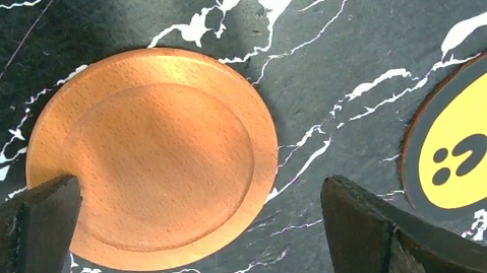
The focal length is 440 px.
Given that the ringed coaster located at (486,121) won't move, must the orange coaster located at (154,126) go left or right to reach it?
Right

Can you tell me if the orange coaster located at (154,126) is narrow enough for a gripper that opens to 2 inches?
No

